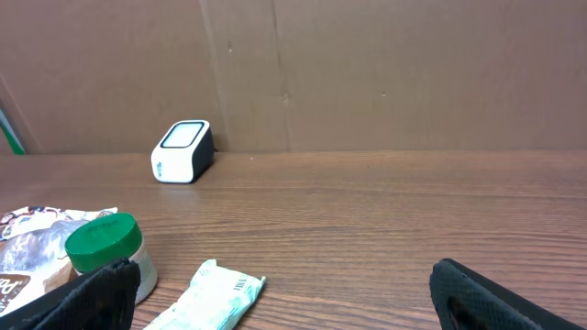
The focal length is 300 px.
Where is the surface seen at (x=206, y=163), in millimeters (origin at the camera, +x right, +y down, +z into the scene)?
(-173, 0, 612)

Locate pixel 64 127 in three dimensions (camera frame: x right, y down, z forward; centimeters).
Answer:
(-60.6, -9.6, 78.9)

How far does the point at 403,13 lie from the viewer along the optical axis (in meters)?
0.499

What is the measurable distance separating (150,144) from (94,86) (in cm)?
18.6

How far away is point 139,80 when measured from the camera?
672 millimetres

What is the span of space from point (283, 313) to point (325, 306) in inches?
1.63

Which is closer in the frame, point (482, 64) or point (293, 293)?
point (293, 293)

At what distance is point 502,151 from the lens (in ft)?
1.800

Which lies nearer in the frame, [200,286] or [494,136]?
[200,286]

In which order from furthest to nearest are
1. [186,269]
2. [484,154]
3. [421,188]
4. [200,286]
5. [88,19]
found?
[88,19]
[484,154]
[421,188]
[186,269]
[200,286]

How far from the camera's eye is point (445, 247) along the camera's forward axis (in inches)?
13.68

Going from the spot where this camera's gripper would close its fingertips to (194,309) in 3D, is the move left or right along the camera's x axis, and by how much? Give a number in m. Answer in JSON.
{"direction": "left", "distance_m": 0.091}

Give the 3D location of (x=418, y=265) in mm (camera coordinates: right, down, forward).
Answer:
(141, 113, 328)

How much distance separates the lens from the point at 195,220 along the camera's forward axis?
45.4 cm

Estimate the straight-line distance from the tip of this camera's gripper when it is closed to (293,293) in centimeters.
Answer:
24.1

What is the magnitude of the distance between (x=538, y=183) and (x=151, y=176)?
2.241 feet

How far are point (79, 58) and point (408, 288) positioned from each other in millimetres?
812

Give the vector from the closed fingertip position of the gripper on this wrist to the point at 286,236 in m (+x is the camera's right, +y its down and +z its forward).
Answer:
(-0.005, 0.063, 0.302)

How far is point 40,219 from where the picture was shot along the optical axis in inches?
15.96

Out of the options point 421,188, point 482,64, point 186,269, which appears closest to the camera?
point 186,269

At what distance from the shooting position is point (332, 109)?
1.964 ft

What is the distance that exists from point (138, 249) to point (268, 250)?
14.8cm

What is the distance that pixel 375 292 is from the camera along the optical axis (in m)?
0.302

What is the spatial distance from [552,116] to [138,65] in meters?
0.819

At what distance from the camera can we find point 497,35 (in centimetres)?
48.3

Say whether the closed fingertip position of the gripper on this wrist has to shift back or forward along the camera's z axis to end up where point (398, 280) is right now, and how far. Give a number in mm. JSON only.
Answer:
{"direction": "forward", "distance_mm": 218}

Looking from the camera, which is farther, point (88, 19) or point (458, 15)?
point (88, 19)
